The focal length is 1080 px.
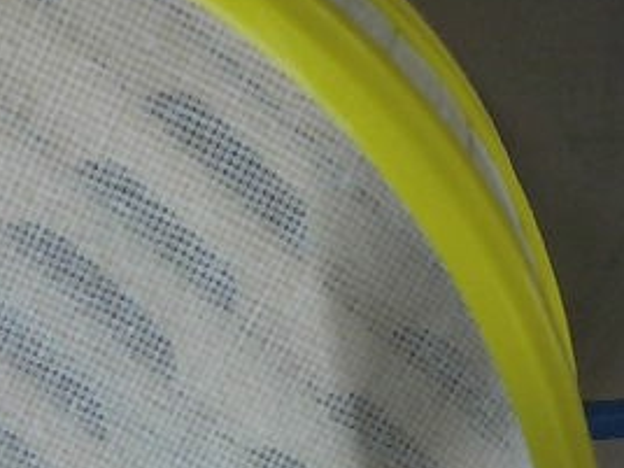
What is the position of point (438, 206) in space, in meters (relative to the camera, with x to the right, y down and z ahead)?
(0.014, -0.003, 0.119)

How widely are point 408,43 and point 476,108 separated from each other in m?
0.10

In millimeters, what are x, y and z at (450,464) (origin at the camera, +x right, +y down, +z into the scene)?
(21, 34, 161)

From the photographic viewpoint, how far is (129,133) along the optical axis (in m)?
0.16

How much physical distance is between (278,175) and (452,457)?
1.93 inches

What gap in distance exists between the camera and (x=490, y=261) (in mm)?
121

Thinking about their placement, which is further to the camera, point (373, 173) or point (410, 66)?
point (373, 173)

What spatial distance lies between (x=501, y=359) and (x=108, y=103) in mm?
67

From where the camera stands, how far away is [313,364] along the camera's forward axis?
16.3 cm

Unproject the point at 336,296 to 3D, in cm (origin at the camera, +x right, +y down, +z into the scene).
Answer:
(0.4, 0.9, 15.9)

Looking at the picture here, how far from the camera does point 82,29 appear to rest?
0.499 feet

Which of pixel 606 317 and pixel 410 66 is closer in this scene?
pixel 410 66

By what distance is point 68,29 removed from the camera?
0.15 metres

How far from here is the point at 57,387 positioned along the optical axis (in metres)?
0.17

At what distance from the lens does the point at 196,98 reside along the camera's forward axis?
15.3cm

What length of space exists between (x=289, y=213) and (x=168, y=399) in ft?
0.12

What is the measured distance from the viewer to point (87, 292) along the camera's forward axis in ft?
0.54

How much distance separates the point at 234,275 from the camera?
0.16m

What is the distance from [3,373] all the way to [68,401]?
0.034 feet

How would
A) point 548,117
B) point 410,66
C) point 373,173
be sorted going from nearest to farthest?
point 410,66 → point 373,173 → point 548,117

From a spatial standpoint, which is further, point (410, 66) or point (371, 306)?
point (371, 306)

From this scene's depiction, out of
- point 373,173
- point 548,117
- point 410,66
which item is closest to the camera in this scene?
point 410,66
